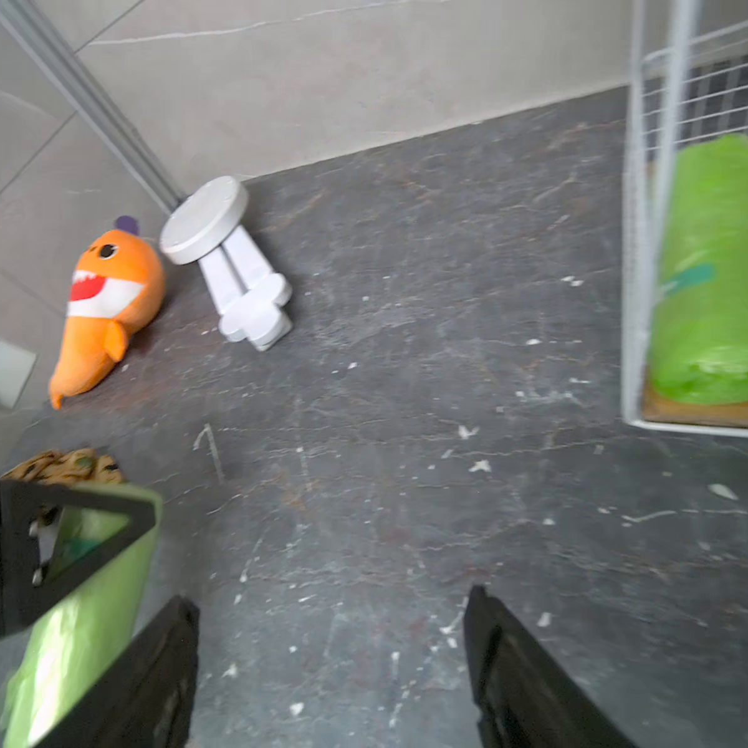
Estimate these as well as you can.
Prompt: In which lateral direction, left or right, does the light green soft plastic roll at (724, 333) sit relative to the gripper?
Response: Right.

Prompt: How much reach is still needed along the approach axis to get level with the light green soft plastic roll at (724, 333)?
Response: Approx. 10.7 centimetres.

